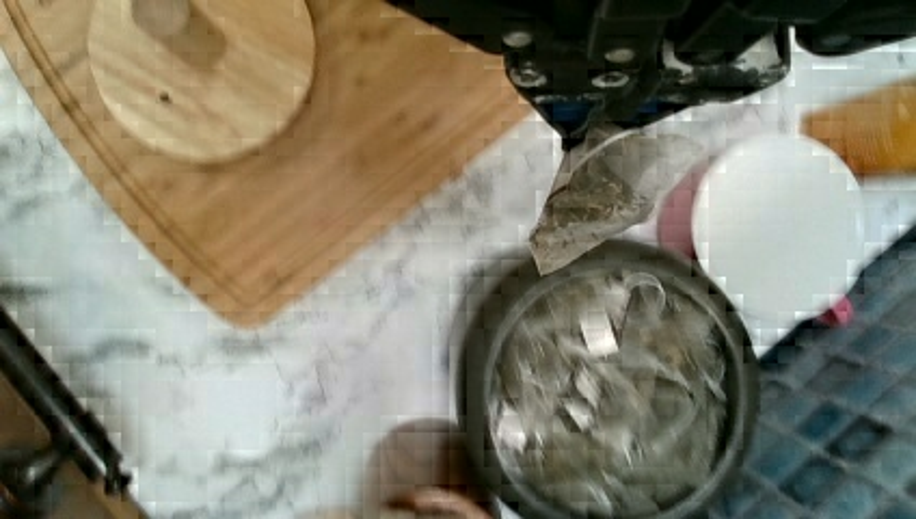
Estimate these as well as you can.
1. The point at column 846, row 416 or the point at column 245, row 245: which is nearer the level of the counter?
The point at column 245, row 245 is lower.
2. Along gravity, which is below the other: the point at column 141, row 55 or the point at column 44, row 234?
It's the point at column 44, row 234.
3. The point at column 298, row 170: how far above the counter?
It's 0.016 m up.
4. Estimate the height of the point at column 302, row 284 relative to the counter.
Its height is 0.016 m.
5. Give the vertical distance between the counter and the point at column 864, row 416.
It's 0.115 m up.
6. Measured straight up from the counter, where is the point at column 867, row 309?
It's 0.037 m up.
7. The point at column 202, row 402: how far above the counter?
Its height is 0.000 m.
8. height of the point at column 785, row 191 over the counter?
It's 0.088 m up.
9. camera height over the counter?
It's 0.480 m up.
